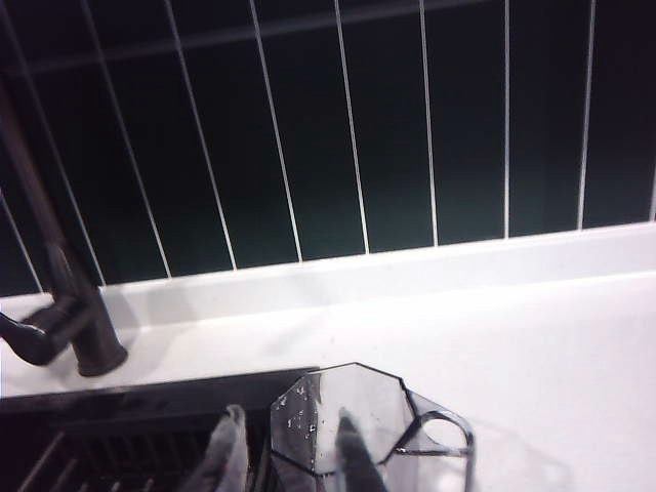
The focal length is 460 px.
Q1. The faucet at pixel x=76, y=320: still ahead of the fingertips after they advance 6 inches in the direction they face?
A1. Yes.

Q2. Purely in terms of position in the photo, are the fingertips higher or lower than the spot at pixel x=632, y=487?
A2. Higher.

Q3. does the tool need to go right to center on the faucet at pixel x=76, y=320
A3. No.

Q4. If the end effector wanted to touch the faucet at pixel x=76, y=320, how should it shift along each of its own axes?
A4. Left 9.5 inches, then down 8.3 inches, then forward 10.7 inches.

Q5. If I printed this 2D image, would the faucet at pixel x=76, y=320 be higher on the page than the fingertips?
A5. Yes.

